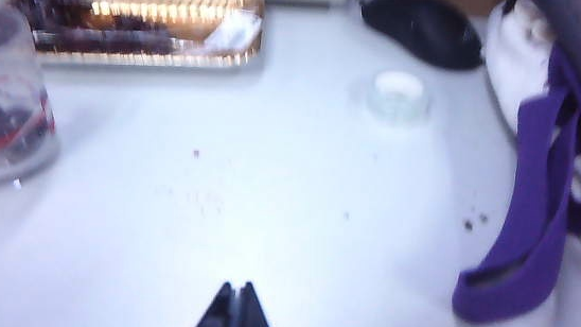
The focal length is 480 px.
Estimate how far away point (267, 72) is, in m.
0.404
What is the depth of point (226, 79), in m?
0.395
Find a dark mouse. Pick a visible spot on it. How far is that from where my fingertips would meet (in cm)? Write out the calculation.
Where the fingertips would meet: at (236, 286), depth ≈ 9.6 cm
Dark mouse: at (420, 20), depth ≈ 42.3 cm
Ahead = object depth - fingertip depth = 42.3 - 9.6 = 32.7 cm
Right of the fingertips ≈ 13.0 cm
Down from the fingertips ≈ -10.5 cm
Total distance = sqrt(ahead^2 + right^2 + down^2) = sqrt(32.7^2 + 13.0^2 + (-10.5)^2) = 36.7 cm
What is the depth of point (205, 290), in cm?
24.1
